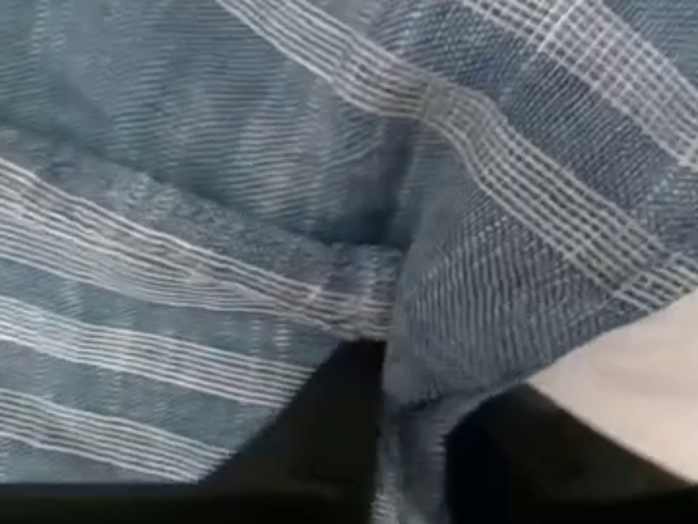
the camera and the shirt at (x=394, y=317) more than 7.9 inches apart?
No
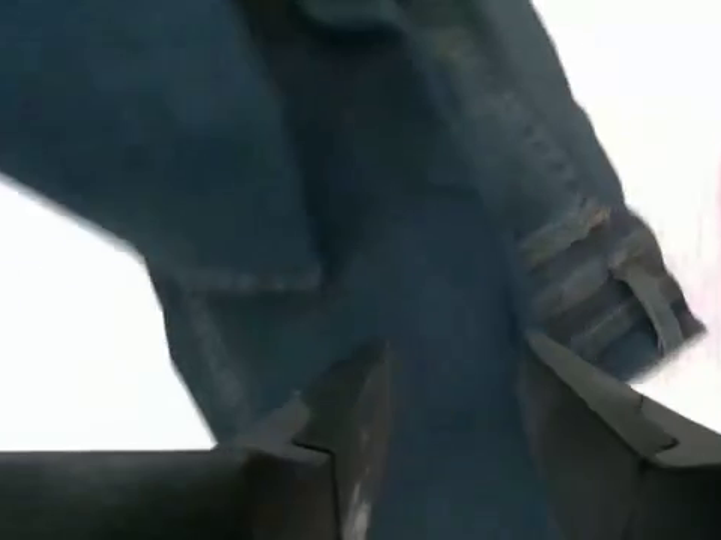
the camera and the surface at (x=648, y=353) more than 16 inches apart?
No
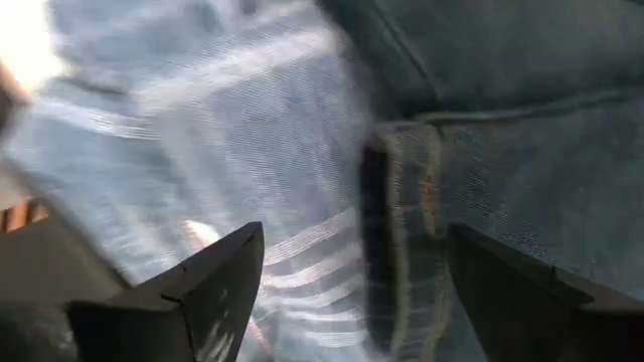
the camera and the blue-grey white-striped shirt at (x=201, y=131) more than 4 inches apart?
Yes
